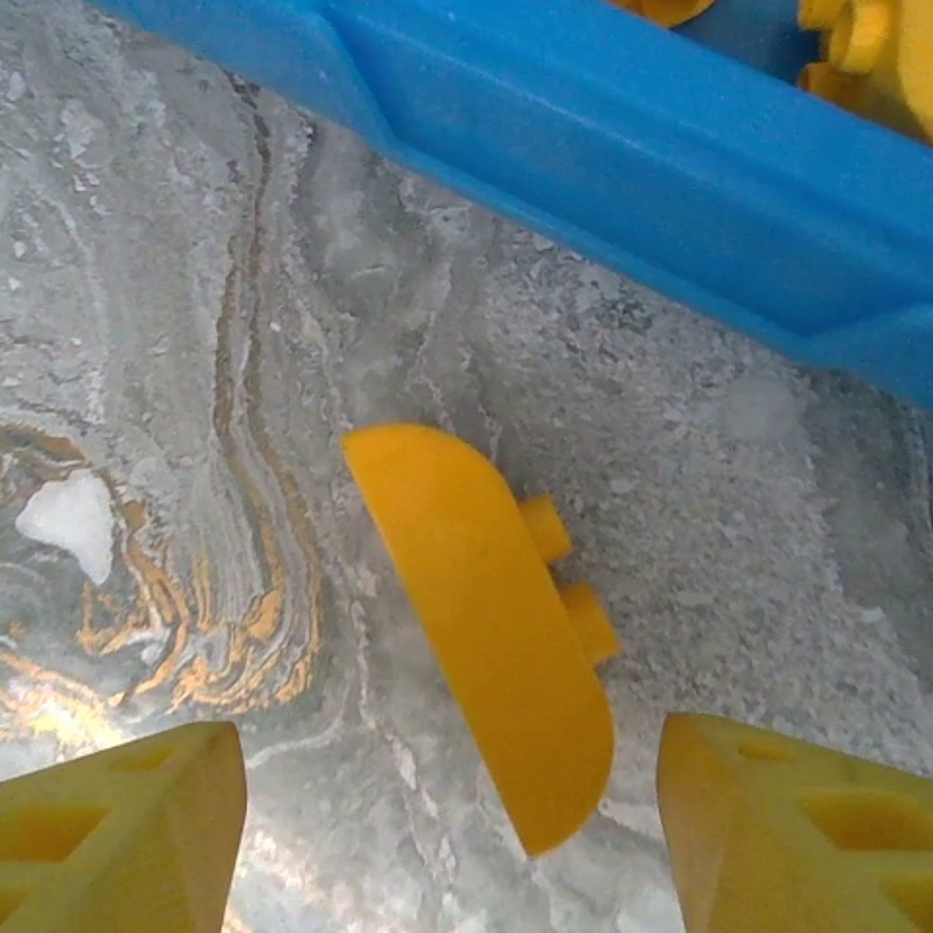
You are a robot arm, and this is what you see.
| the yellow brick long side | 5.6cm |
